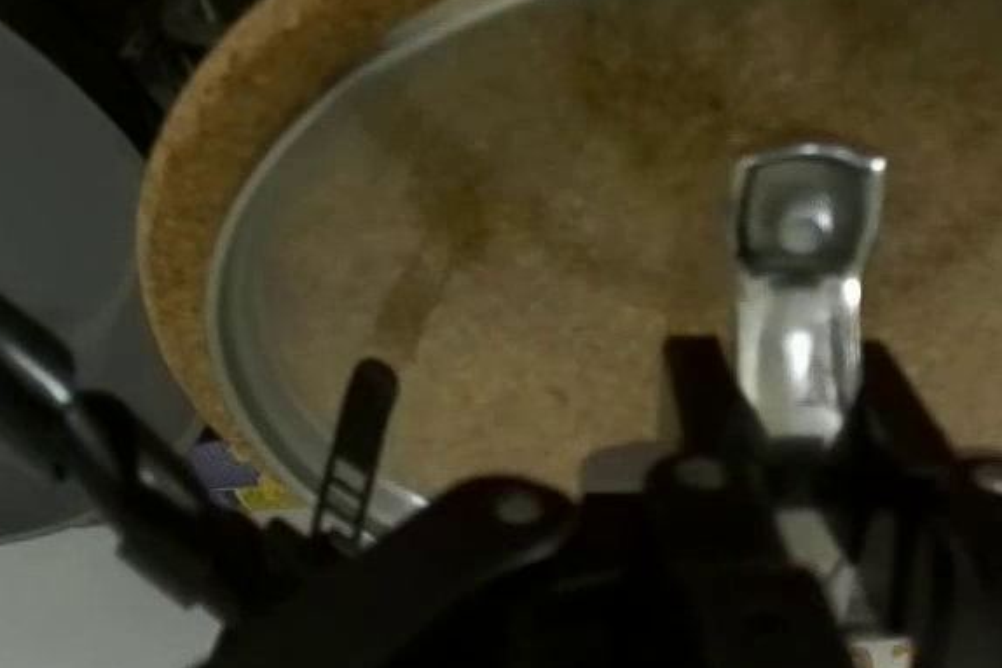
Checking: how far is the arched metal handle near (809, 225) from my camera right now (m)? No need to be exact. Roughly 0.15m
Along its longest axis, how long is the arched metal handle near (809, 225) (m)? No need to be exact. Roughly 0.04m
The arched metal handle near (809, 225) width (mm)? Roughly 15mm
